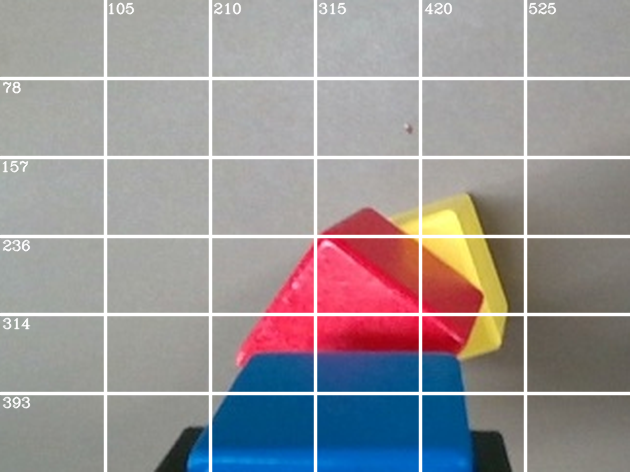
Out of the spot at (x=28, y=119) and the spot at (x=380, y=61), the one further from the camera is the spot at (x=28, y=119).
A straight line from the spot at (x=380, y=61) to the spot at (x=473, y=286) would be 10.0 cm long.
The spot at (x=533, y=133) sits 27.5 cm from the camera.
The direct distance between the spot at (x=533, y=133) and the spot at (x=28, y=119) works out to 21.7 cm.
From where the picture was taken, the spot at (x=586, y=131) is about 26.9 cm away.
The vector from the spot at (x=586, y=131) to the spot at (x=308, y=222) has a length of 11.5 cm.
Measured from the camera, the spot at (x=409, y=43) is 28.4 cm away.
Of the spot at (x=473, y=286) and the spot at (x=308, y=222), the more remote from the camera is the spot at (x=308, y=222).
